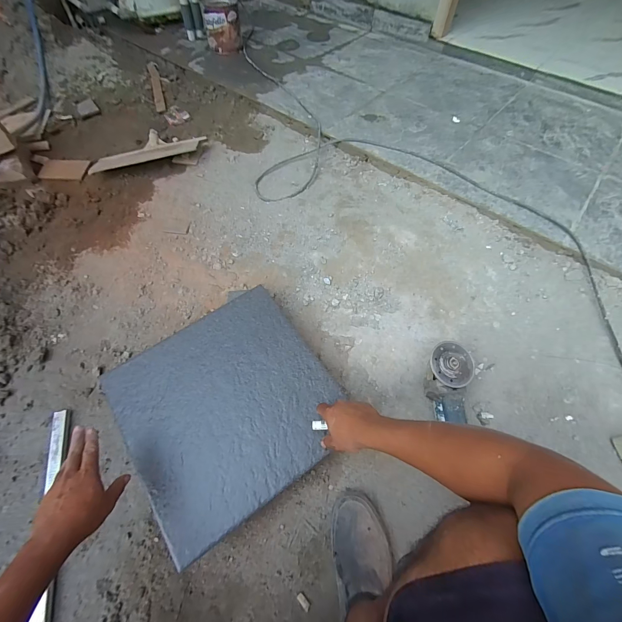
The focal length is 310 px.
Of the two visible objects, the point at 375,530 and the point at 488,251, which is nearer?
the point at 375,530

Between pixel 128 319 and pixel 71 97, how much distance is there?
1169mm

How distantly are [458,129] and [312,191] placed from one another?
62.0cm

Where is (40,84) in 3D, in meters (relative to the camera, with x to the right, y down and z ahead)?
(-1.155, -0.966, 1.337)

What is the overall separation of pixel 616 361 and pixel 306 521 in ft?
2.532

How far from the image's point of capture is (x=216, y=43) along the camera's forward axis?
1.423 m

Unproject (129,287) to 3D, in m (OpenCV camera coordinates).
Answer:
(-0.509, -0.065, 0.878)

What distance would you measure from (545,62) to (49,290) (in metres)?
2.099

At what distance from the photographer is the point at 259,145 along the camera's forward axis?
1.176 meters

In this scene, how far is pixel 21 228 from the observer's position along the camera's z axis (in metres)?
0.980

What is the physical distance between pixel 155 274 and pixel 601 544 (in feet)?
3.200

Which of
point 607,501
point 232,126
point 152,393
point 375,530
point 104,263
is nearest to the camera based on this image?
point 607,501

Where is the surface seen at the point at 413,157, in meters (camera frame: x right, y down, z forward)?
(0.336, -0.500, 1.025)

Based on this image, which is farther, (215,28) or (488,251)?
(215,28)

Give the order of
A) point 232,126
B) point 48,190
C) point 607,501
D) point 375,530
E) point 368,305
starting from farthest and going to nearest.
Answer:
point 232,126 → point 48,190 → point 368,305 → point 375,530 → point 607,501

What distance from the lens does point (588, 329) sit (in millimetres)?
755

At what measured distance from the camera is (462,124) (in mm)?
1160

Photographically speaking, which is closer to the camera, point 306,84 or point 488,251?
point 488,251

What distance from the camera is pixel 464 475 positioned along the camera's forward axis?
323 mm

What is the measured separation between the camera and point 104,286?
884 millimetres

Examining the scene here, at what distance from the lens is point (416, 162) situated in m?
1.010

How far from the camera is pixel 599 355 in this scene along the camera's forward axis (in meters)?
0.726

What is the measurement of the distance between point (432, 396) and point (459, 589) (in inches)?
17.23
